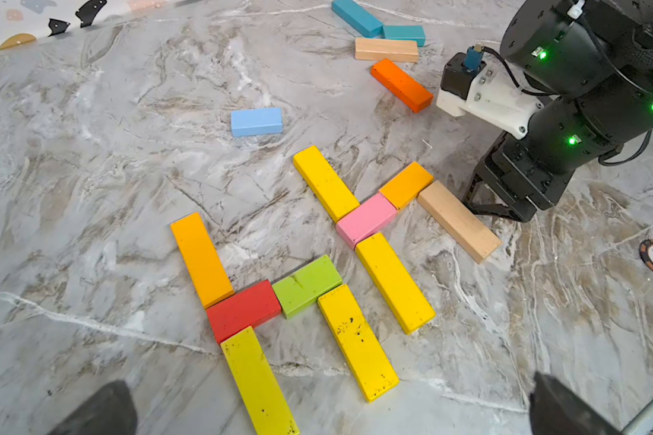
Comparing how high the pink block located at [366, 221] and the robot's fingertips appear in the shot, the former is higher.
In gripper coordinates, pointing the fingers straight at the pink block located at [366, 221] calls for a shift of 1.4 inches right and 5.4 inches down.
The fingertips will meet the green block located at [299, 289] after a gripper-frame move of 1.1 inches left, 6.6 inches down and 8.6 inches forward.
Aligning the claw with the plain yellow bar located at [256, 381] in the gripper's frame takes 2.4 inches left and 7.8 inches down.
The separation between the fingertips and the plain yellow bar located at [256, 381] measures 10.1 inches.
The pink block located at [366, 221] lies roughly 12.3 inches from the fingertips.
